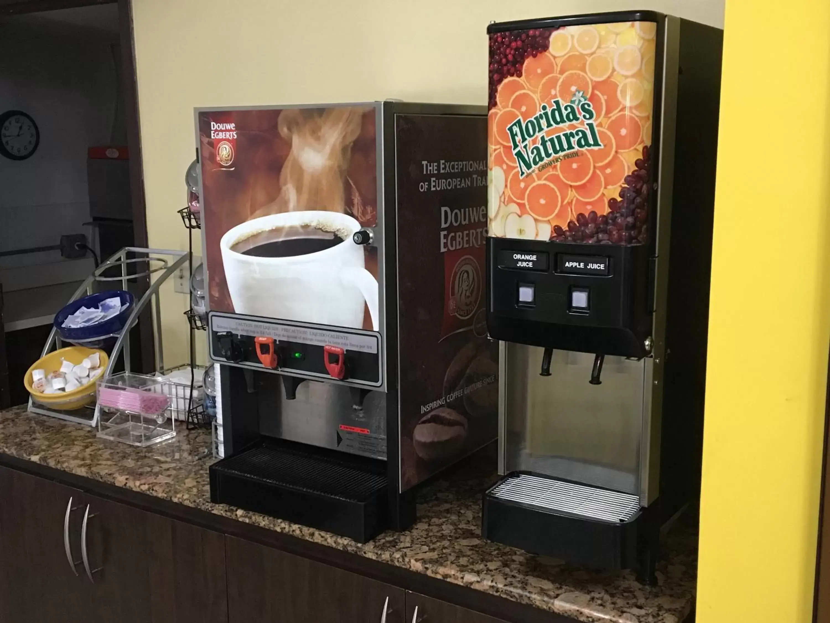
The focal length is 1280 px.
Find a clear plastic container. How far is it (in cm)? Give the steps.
Pixel: (135, 409)
Edge pixels: (98, 390), (175, 430)
Size in the image = √((175 − 98)² + (430 − 390)²) = 87 px
True size ≈ 17.0 cm
Depth = focal length × true size ÷ size in the image = 1280 × 17.0 ÷ 87 = 250.1 cm
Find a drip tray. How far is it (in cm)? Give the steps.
Pixel: (306, 488)
Edge pixels: (210, 469), (386, 502)
Size in the image = √((386 − 210)² + (502 − 469)²) = 179 px
True size ≈ 29.8 cm
Depth = focal length × true size ÷ size in the image = 1280 × 29.8 ÷ 179 = 213.1 cm
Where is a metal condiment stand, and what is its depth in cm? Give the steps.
Pixel: (123, 341)
Edge pixels: (61, 418), (158, 250)
Size in the image = √((158 − 61)² + (418 − 250)²) = 194 px
True size ≈ 41.8 cm
Depth = focal length × true size ÷ size in the image = 1280 × 41.8 ÷ 194 = 275.8 cm
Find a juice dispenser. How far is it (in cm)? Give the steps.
Pixel: (599, 277)
Edge pixels: (591, 564), (607, 16)
Size in the image = √((607 − 591)² + (564 − 16)²) = 548 px
True size ≈ 79.8 cm
Depth = focal length × true size ÷ size in the image = 1280 × 79.8 ÷ 548 = 186.4 cm
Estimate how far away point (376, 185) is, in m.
1.992
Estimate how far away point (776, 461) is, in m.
1.706
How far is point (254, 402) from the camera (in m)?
2.265
